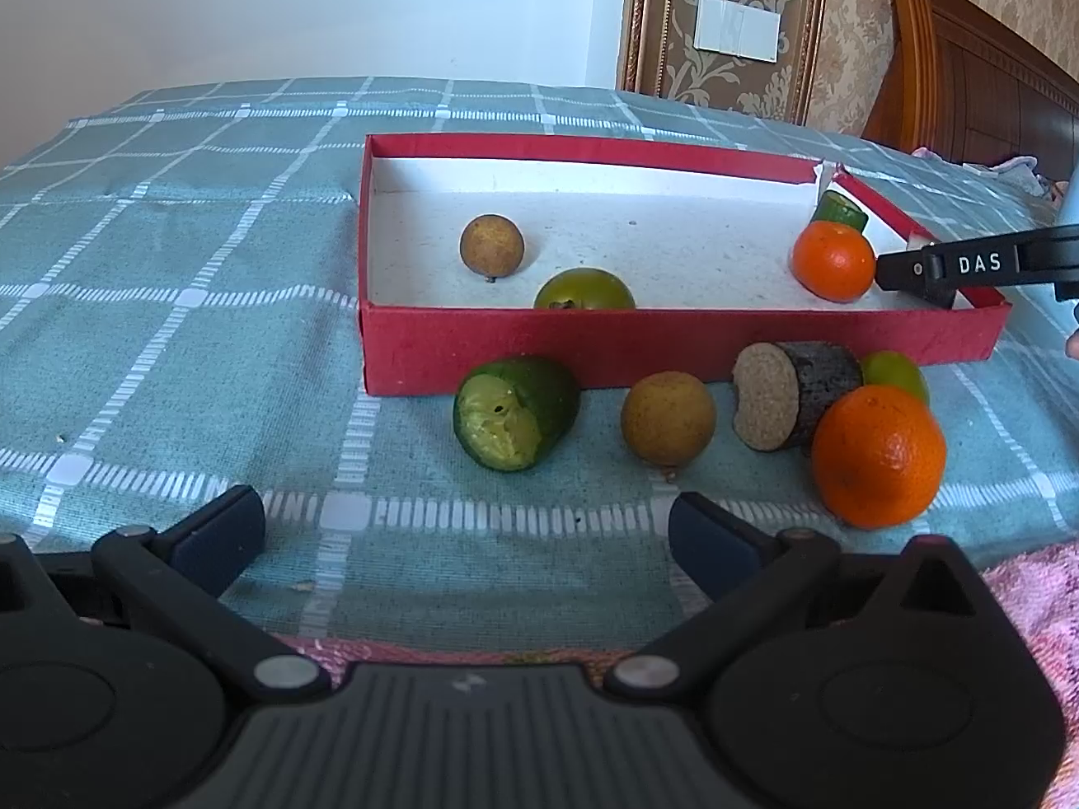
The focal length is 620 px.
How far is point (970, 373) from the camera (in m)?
0.227
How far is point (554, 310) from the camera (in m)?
0.182
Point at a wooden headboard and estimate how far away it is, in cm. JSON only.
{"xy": [962, 113], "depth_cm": 94.0}
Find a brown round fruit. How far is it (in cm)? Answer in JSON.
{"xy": [490, 240], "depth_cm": 24.8}
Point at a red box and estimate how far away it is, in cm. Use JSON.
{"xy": [706, 273], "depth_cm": 28.3}
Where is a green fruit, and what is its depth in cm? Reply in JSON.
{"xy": [513, 407], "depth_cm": 16.3}
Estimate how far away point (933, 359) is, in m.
0.226
